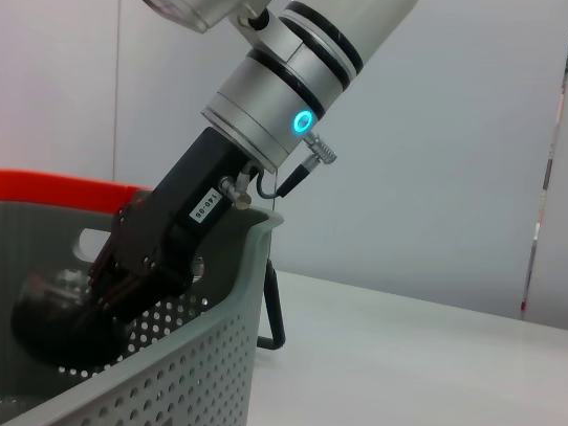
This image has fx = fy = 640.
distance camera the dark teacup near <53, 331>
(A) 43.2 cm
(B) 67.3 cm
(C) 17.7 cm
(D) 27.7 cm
A
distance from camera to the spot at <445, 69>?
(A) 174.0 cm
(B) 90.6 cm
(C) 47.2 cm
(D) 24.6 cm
B
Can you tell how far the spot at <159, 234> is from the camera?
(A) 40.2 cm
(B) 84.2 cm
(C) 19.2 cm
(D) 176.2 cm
A
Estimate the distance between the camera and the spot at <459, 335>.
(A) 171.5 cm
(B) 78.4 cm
B
